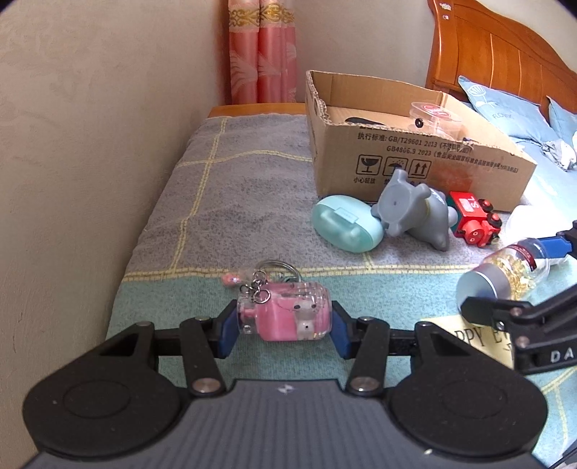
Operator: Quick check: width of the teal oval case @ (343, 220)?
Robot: It measures about 5.8 centimetres.
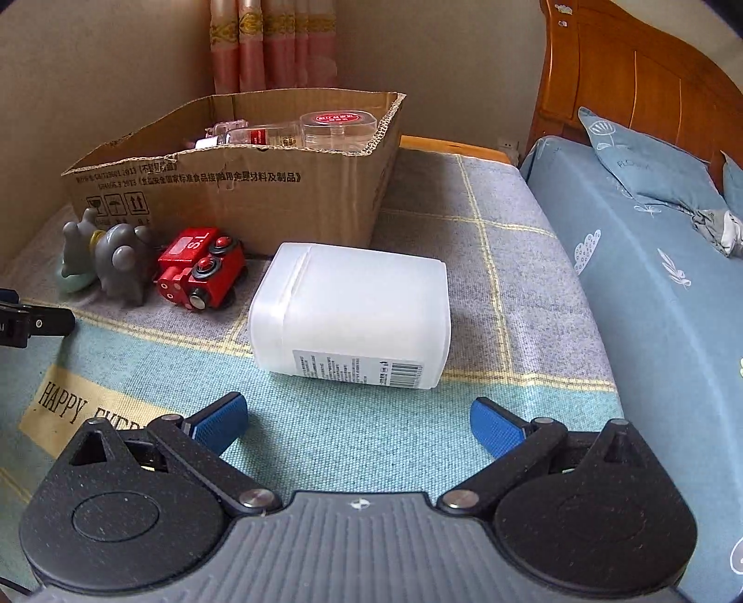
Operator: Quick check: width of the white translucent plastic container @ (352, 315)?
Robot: It measures about 8.3 centimetres.
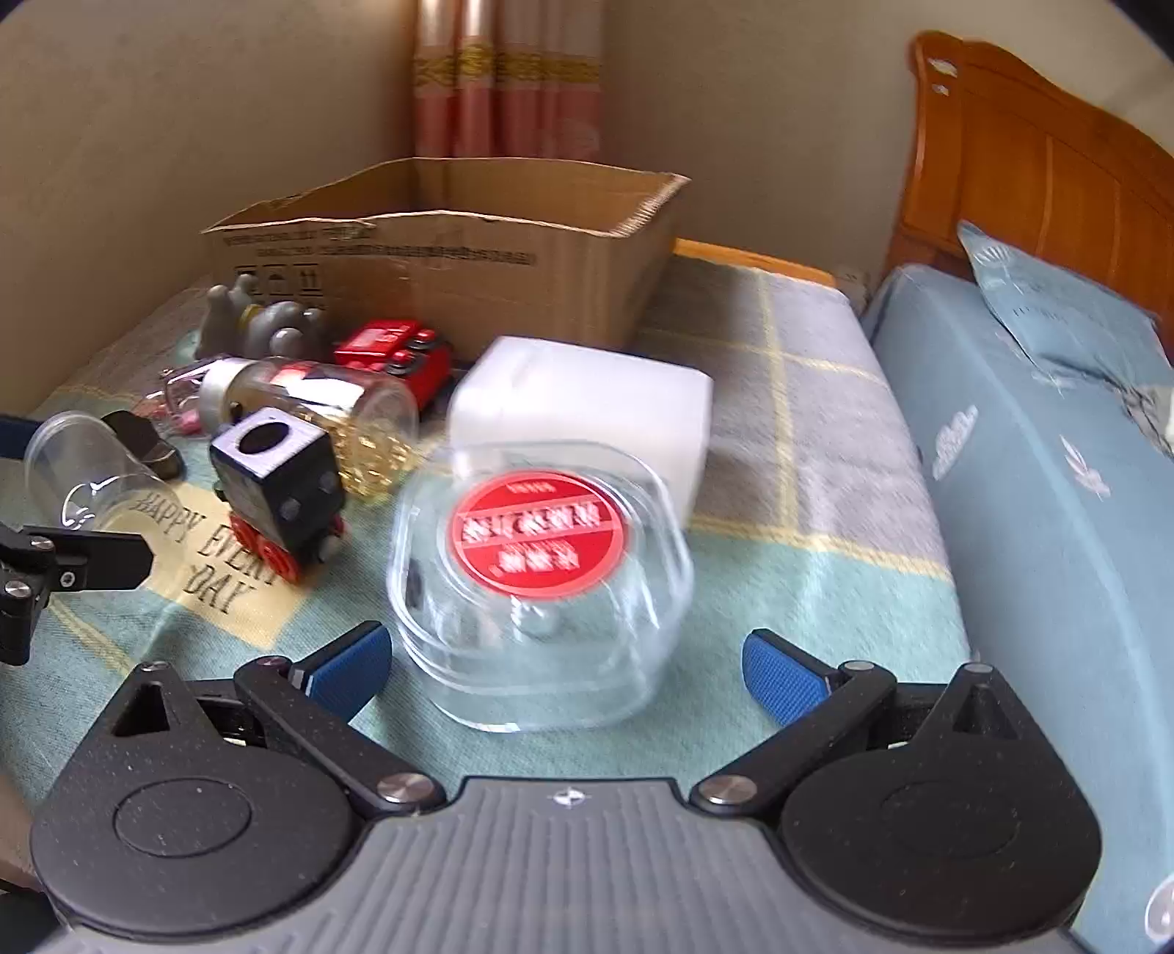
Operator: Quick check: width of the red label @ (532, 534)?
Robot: It measures about 4.3 centimetres.
